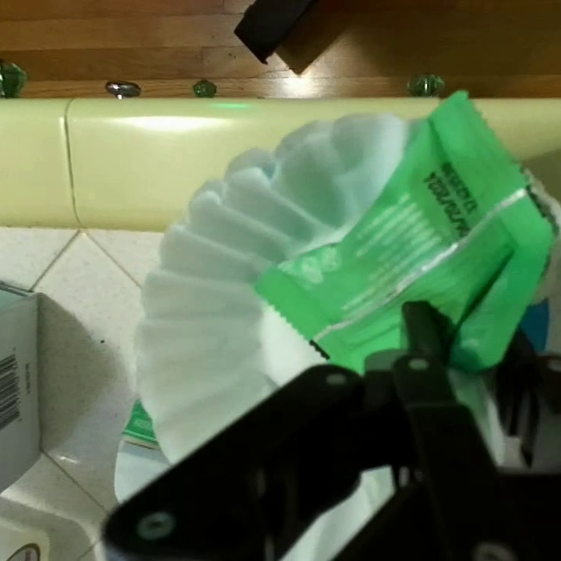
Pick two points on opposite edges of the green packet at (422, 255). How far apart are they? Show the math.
True size: about 5.3 cm
Endpoints: (373, 205), (509, 343)
Size in pixels = sqrt((509 - 373)^2 + (343 - 205)^2) = 194 px
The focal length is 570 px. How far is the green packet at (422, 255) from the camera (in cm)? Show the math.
Depth = focal length * true size / size in pixels = 570 * 5.3 / 194 = 15.6 cm
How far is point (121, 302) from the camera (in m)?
0.260
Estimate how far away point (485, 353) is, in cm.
14.5
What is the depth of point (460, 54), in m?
1.037
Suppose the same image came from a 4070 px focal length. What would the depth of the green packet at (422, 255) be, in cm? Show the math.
Depth = focal length * true size / size in pixels = 4070 * 5.3 / 194 = 111.2 cm
